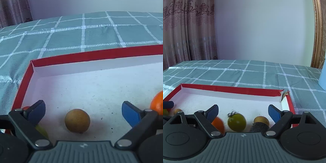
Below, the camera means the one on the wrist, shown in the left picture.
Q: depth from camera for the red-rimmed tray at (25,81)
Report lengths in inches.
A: 7.3 in
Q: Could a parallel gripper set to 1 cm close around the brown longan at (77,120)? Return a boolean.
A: false
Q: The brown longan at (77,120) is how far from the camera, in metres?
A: 0.133 m
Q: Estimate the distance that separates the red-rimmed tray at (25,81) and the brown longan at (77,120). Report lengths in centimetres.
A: 9.8 cm
